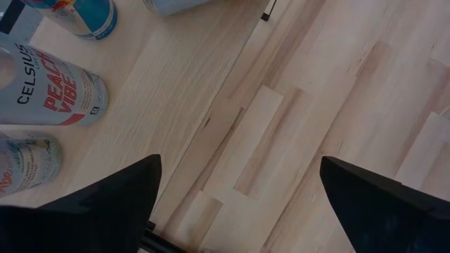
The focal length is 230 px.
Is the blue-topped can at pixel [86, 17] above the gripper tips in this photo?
Yes.

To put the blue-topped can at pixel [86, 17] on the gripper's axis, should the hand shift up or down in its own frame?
It's up.

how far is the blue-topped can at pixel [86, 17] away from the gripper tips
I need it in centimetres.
19.3 cm, roughly.

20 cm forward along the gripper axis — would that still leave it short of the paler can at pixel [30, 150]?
no

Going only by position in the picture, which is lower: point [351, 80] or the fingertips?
In the picture, the fingertips appear lower than point [351, 80].

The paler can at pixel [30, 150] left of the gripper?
yes

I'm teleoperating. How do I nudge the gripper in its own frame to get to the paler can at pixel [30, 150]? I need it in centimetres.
It's 17.5 cm left, 2.6 cm down and 7.4 cm forward.

